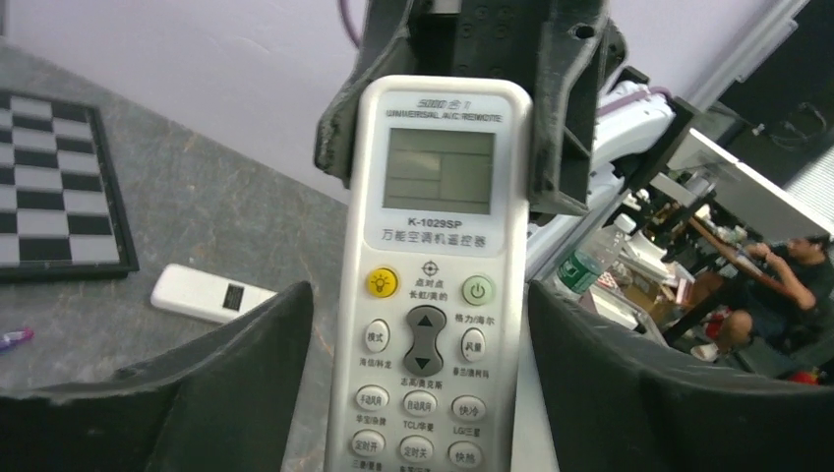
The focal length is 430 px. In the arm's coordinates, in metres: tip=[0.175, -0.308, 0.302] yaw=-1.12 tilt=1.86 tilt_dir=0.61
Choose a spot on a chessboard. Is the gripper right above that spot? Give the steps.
Chessboard: at (65, 231)
Where the gripper would land: (418, 290)
Error right in the picture ≈ -0.253 m
Error up in the picture ≈ 0.234 m
Picture right, in the arm's axes = (cos(yaw), sin(yaw)) = (cos(-1.12), sin(-1.12)) = (0.436, -0.900)
Picture up, in the arm's axes = (-sin(yaw), cos(yaw)) = (0.900, 0.436)
Move = error right × picture right + error up × picture up = -0.253 × (0.436, -0.900) + 0.234 × (0.900, 0.436) = (0.100, 0.330) m
New position = tip + move = (0.175, -0.308) + (0.100, 0.330) = (0.275, 0.022) m
Length of the move = √(0.100² + 0.330²) = 0.345 m
Lined up (within 0.02 m)? 0.345 ≥ 0.02, so no
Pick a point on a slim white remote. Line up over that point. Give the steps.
Slim white remote: at (198, 294)
Where the gripper would land: (418, 290)
Error right in the picture ≈ -0.120 m
Error up in the picture ≈ 0.225 m
Picture right, in the arm's axes = (cos(yaw), sin(yaw)) = (cos(-1.12), sin(-1.12)) = (0.436, -0.900)
Picture up, in the arm's axes = (-sin(yaw), cos(yaw)) = (0.900, 0.436)
Move = error right × picture right + error up × picture up = -0.120 × (0.436, -0.900) + 0.225 × (0.900, 0.436) = (0.150, 0.206) m
New position = tip + move = (0.175, -0.308) + (0.150, 0.206) = (0.325, -0.102) m
Length of the move = √(0.150² + 0.206²) = 0.255 m
Lined up before moving (within 0.02 m)? 0.255 ≥ 0.02, so no
